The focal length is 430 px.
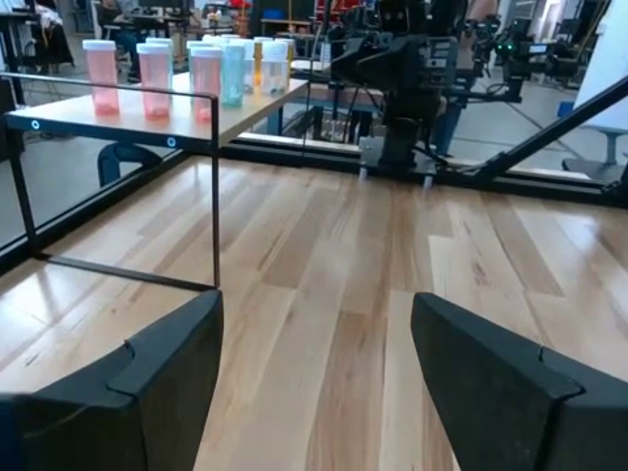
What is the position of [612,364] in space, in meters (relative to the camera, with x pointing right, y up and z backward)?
(0.241, -0.104, -0.354)

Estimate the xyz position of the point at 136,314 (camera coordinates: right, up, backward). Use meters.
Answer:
(-0.152, -0.068, -0.353)

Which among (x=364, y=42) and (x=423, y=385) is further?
(x=364, y=42)

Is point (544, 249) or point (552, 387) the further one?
point (544, 249)

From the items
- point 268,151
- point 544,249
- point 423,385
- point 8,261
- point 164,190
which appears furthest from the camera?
point 268,151

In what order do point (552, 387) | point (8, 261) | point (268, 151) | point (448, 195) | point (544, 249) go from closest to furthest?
point (552, 387) → point (8, 261) → point (544, 249) → point (448, 195) → point (268, 151)

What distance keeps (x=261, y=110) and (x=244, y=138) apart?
381 mm

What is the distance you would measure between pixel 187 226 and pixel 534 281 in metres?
0.392

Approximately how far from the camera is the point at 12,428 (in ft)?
0.107

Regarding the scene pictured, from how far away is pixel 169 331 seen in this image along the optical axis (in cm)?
7.8

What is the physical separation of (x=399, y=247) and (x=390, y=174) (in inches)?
9.37

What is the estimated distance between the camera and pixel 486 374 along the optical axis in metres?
0.078

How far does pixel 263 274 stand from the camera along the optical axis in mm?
426

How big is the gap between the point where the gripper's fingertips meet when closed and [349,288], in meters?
0.312

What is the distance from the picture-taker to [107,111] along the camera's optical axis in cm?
37.7

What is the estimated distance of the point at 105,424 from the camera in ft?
0.152

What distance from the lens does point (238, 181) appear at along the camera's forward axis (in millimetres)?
658

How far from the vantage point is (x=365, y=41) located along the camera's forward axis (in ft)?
1.864

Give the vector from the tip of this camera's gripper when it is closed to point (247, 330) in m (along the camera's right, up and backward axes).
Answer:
(-0.059, -0.059, -0.240)

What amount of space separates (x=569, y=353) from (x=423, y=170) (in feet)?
1.309

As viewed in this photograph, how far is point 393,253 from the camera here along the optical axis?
49.1 centimetres

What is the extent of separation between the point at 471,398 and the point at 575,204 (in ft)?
2.366

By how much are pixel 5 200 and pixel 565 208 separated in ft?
9.335

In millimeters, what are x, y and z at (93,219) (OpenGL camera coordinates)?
(-271, 20, -502)

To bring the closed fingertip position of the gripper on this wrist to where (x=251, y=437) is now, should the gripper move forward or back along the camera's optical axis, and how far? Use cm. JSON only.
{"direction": "forward", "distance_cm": 15.0}

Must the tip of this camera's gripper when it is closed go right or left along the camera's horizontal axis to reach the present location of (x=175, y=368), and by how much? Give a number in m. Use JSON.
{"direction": "left", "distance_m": 0.026}
